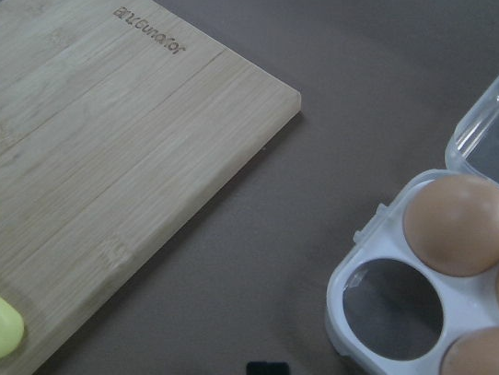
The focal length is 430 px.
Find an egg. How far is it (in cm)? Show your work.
Location: (459, 217)
Edge pixels: (458, 174), (458, 275)
Apparent size = 275 − 174 = 101 px
Physical size ≈ 4.4 cm
Distance from the camera = focal length × physical size / apparent size = 430 × 4.4 / 101 = 18.7 cm
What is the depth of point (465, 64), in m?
0.29
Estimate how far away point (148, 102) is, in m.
0.27
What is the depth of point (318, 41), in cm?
31.3
